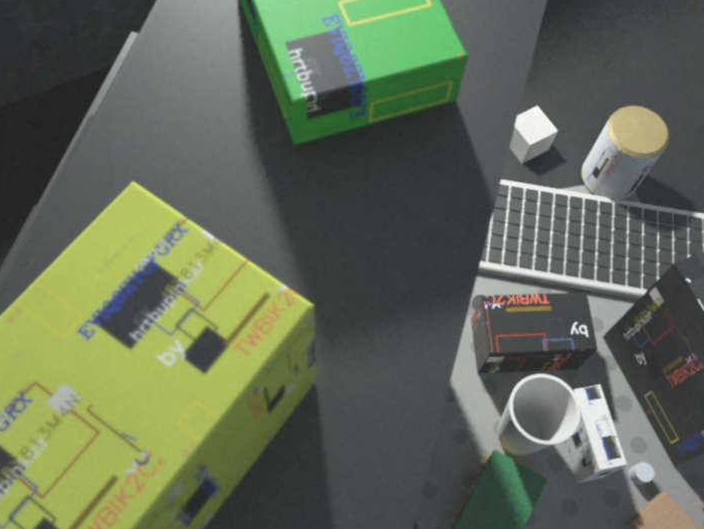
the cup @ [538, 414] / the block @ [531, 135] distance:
35.9 cm
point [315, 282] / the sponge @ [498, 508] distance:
59.3 cm
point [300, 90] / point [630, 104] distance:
89.2 cm
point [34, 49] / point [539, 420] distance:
76.6 cm
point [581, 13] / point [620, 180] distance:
32.2 cm
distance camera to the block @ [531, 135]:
99.8 cm
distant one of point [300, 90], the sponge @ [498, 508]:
the sponge @ [498, 508]
